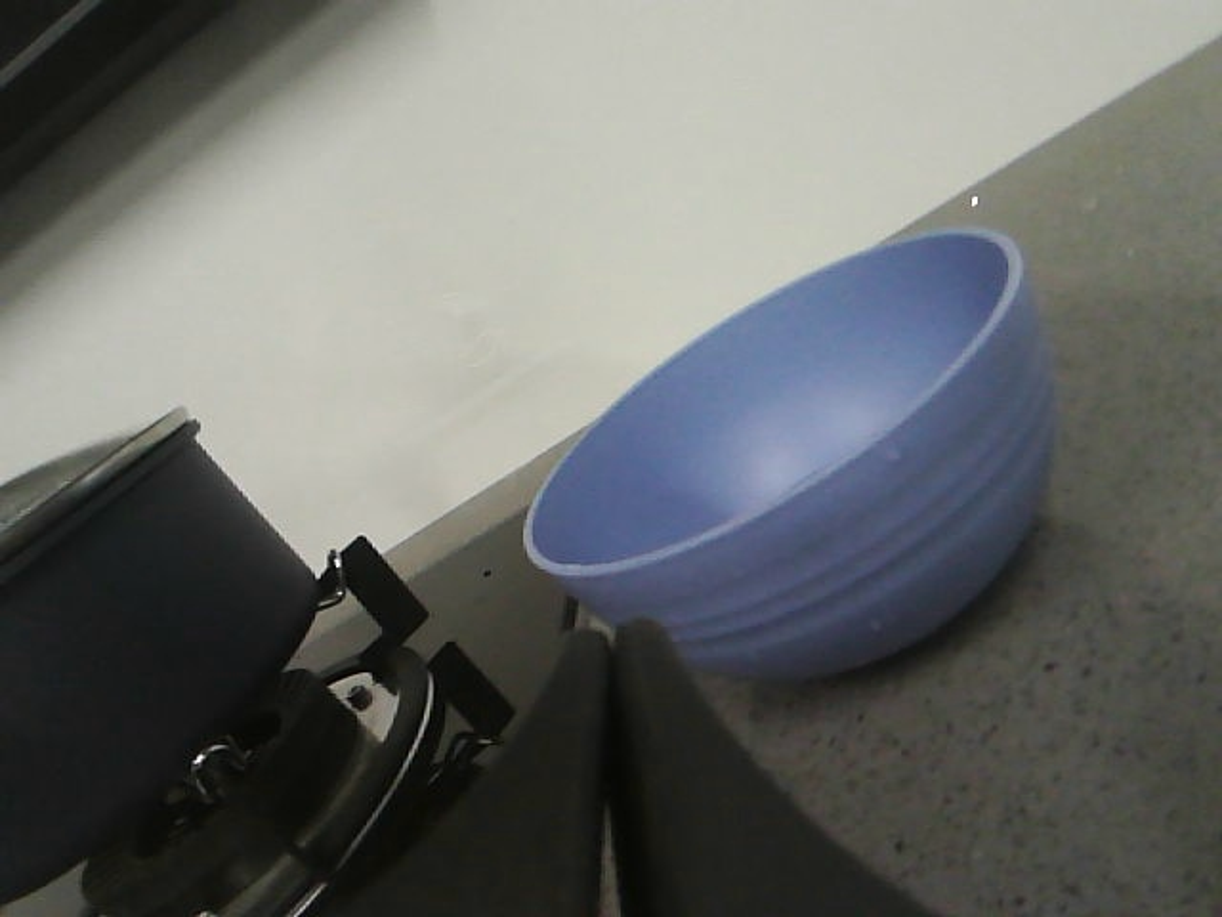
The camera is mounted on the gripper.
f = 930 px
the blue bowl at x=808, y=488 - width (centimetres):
11.9
